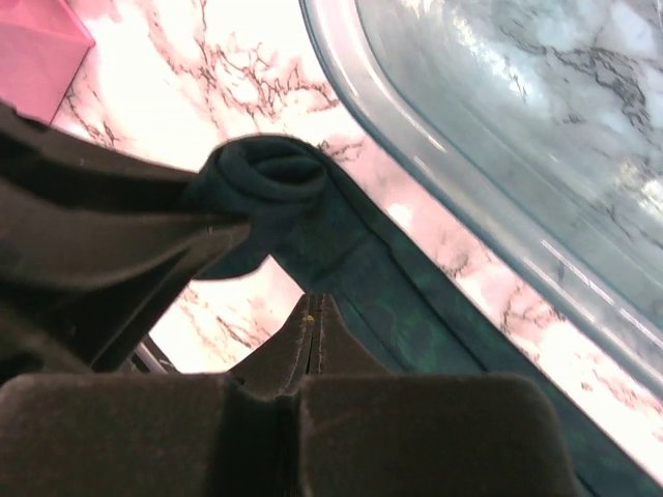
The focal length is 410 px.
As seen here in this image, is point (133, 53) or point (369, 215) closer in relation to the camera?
point (369, 215)

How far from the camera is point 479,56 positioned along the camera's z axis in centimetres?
17.2

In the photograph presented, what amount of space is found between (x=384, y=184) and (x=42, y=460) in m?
0.185

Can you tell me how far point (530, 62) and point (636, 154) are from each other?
0.055m

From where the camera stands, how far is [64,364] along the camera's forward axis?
104 millimetres

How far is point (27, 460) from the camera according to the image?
0.030 meters

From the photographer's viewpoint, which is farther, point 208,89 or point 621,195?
point 208,89

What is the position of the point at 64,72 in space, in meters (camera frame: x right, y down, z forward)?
(-0.175, -0.115, 0.261)

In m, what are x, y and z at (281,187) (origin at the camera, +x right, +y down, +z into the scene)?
(-0.021, -0.025, 0.164)

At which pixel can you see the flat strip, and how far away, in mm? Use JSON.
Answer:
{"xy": [404, 311], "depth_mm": 212}

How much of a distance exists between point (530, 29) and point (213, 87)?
16.1 cm

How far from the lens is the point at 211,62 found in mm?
225

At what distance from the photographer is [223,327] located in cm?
27.2

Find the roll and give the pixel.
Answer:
[269, 176]

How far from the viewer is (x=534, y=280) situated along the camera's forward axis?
185 mm

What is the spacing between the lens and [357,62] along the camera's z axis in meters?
0.117

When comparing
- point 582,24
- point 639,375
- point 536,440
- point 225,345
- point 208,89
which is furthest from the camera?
point 225,345

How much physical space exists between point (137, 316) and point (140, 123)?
0.170 meters

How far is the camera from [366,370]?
80 millimetres
